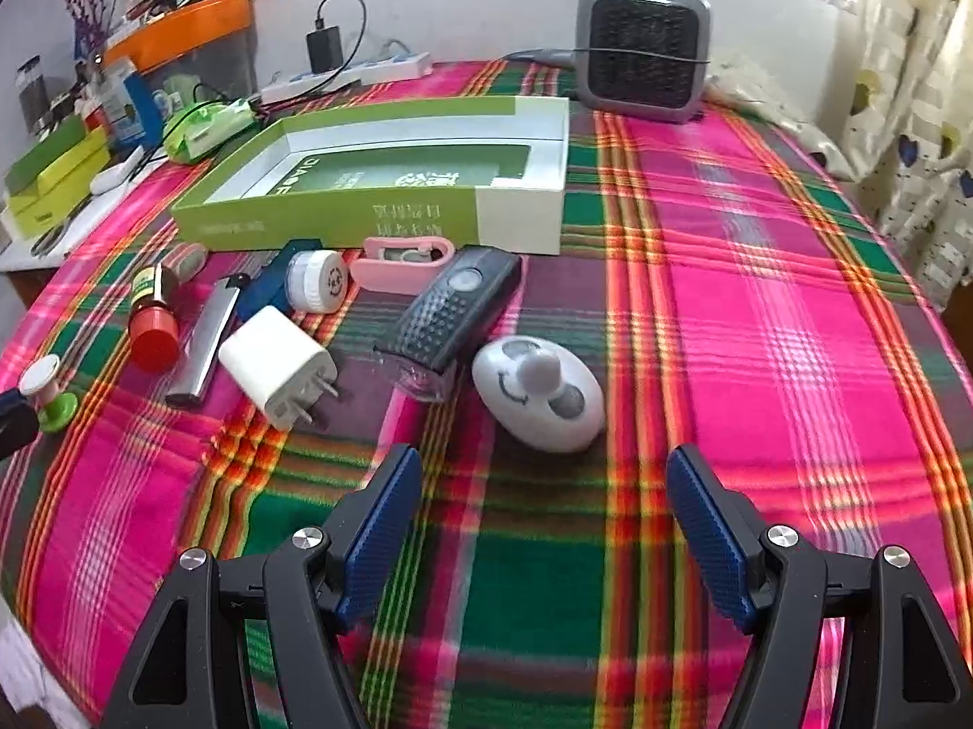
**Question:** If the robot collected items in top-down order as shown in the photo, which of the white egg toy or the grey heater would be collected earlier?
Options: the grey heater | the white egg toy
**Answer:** the grey heater

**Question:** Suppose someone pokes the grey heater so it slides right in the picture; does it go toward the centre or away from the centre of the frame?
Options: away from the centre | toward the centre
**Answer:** away from the centre

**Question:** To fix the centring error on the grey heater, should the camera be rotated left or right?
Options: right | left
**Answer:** right

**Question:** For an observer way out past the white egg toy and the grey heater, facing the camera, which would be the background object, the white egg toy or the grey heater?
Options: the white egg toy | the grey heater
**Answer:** the white egg toy

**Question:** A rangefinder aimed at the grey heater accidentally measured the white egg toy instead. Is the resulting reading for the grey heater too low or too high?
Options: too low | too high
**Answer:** too low

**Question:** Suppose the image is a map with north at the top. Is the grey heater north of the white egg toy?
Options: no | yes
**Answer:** yes

